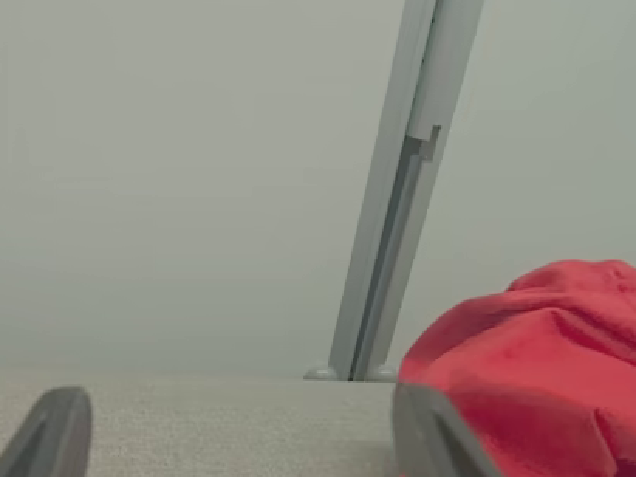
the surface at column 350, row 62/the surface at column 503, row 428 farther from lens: surface at column 350, row 62
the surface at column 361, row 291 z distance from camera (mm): 800
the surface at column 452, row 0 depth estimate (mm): 739
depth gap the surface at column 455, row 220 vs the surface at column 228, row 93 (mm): 117
